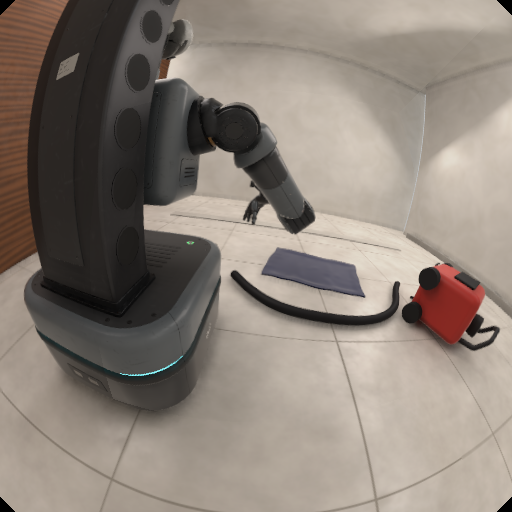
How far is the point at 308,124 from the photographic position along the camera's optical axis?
236.3 cm

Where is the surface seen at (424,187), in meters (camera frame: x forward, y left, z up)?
(2.136, -2.296, 0.933)

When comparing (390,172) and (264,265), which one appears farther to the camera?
(390,172)

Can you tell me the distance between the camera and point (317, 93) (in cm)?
216.6

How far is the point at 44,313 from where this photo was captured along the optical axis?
22.1 cm

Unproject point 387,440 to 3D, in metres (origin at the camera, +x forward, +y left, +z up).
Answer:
(0.287, -0.305, -0.428)

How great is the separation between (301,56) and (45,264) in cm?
338.2

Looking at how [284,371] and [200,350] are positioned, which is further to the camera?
[284,371]

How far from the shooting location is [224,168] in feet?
8.76

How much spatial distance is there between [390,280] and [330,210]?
1.91 meters

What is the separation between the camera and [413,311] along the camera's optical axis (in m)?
0.69

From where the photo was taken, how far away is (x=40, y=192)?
0.20 metres

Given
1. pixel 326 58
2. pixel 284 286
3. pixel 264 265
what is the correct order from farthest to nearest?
pixel 326 58, pixel 264 265, pixel 284 286

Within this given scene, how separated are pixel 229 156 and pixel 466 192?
2953 millimetres

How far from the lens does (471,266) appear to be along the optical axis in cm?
132.2

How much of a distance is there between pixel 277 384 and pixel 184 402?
228mm

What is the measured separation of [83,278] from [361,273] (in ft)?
4.11

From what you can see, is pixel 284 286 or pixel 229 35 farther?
pixel 229 35

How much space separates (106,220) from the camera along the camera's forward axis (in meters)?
0.22

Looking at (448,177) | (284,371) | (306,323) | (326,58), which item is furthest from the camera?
(326,58)

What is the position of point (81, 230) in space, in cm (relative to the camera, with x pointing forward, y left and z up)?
(21.9, 23.9, 3.5)

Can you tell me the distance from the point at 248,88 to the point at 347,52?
148.6cm

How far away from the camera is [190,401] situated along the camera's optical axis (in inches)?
14.89
